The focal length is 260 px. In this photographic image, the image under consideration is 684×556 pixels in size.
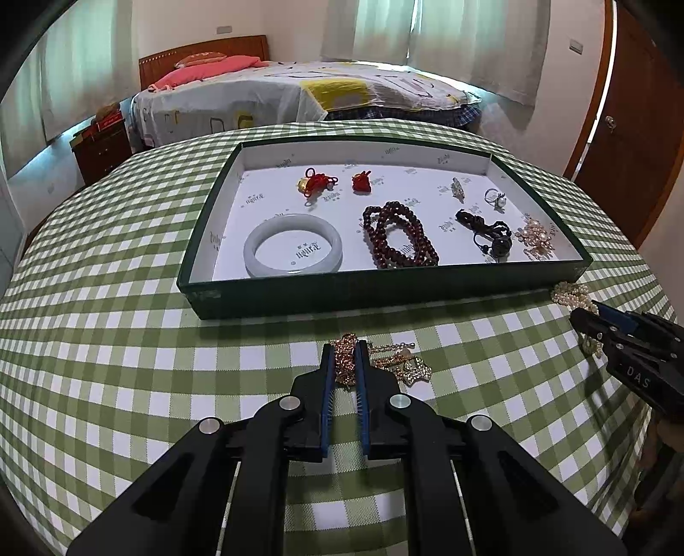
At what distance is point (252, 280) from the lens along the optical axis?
12.0 cm

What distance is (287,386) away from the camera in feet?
0.407

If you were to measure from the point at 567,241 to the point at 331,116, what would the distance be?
0.566 metres

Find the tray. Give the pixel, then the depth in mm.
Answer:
(385, 291), 144 mm

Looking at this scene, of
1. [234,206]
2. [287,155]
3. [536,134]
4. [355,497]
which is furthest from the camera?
[536,134]

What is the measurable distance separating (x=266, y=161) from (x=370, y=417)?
282 millimetres

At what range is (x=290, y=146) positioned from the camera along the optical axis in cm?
25.9

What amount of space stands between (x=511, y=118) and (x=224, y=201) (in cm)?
180.4

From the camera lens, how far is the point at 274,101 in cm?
49.8

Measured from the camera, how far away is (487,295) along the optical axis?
171mm

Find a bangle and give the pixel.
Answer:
(293, 250)

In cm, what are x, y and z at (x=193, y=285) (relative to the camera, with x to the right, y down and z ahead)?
(-7.6, 0.0, 11.7)

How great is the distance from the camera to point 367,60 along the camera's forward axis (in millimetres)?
1376

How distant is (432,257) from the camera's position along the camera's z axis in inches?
7.02

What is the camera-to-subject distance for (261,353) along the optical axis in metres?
0.134

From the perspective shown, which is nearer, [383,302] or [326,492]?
[326,492]

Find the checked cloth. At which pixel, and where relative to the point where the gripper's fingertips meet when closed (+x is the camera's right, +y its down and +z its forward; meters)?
[128,342], offset (-0.142, 0.003, -0.005)

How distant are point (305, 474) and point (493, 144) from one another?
72.4 cm

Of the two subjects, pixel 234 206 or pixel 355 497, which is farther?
pixel 234 206

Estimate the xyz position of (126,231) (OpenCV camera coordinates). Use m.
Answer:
(-0.225, -0.056, 0.196)
